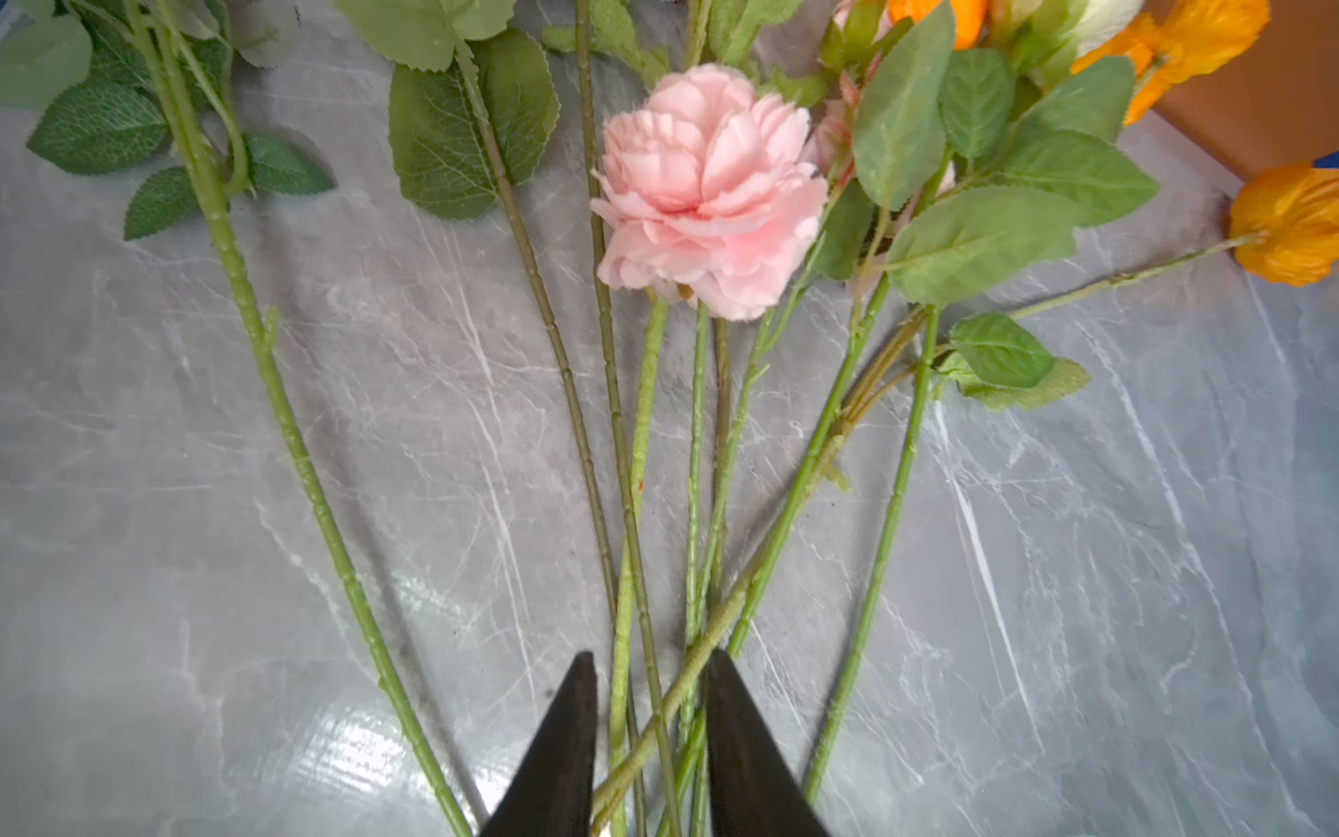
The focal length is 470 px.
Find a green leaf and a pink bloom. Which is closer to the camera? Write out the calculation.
Green leaf: at (100, 132), depth ≈ 16.4 cm
Pink bloom: at (708, 207), depth ≈ 12.8 cm
Depths: 12.8 < 16.4
Closer to the camera: pink bloom
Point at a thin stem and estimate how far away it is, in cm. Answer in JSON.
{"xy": [848, 678], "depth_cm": 20.6}
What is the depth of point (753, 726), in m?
0.072
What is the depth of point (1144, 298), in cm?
26.3
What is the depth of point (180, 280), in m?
0.171
